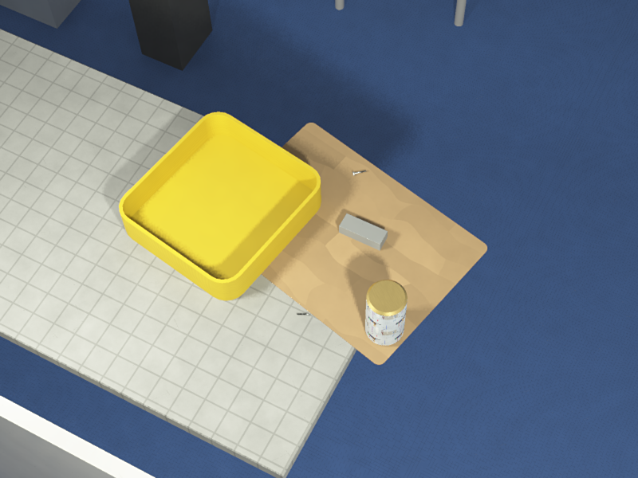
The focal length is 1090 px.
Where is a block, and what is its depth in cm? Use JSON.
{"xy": [363, 232], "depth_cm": 192.8}
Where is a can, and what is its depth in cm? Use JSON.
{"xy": [385, 312], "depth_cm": 173.8}
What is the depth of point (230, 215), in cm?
197.4
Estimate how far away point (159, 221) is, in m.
1.970
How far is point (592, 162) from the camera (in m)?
3.151
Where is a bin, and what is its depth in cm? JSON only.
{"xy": [221, 205], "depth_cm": 198.6}
